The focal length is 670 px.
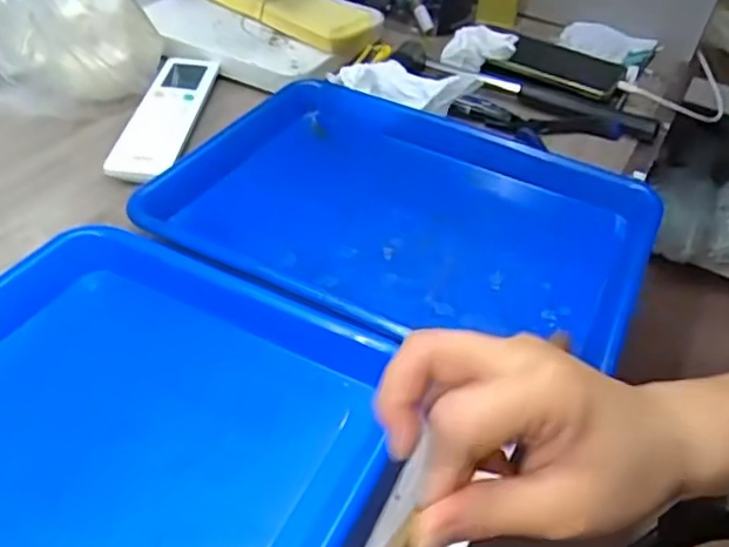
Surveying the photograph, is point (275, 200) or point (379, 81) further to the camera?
point (379, 81)

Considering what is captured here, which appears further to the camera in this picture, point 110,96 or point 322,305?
point 110,96

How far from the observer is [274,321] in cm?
39.3

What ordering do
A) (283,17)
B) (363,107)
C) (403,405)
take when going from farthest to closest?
(283,17)
(363,107)
(403,405)

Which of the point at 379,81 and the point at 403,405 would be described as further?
the point at 379,81

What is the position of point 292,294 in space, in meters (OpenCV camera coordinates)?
(-0.043, 0.012, 0.400)

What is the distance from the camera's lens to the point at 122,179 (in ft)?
1.65

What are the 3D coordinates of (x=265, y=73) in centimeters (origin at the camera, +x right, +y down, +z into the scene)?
(-9.2, -18.8, 62.4)

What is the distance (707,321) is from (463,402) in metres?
1.46

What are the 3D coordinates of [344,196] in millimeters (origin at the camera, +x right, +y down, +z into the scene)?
(-16, -60, 519)

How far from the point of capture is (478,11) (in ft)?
2.80

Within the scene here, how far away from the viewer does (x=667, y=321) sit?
4.842 ft

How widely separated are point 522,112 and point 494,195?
0.13m

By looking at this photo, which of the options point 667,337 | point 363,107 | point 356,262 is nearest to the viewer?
point 356,262

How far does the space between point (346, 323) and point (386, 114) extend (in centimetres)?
26.3

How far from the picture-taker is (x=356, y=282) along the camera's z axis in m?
0.45

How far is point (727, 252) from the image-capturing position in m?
1.45

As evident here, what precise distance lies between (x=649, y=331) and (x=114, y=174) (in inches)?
51.03

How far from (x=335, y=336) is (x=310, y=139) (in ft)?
0.81

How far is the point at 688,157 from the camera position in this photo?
5.356ft

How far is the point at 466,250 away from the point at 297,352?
0.16 m

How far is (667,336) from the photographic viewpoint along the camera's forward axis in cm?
147.6

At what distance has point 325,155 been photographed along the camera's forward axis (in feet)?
1.85
